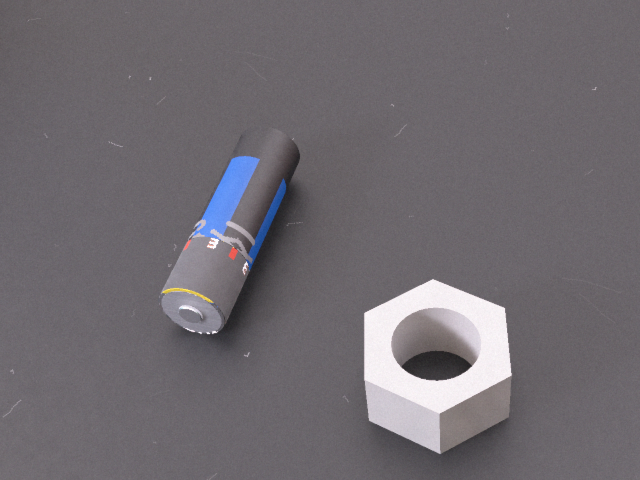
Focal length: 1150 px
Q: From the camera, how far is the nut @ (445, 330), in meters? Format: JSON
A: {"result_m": 0.324}
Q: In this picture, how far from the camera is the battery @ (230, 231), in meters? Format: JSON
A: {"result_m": 0.343}
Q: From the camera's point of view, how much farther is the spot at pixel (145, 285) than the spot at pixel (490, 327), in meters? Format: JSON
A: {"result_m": 0.048}
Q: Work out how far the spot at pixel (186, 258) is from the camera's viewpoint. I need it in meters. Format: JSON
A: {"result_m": 0.338}
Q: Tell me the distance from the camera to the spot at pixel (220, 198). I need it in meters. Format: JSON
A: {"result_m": 0.352}
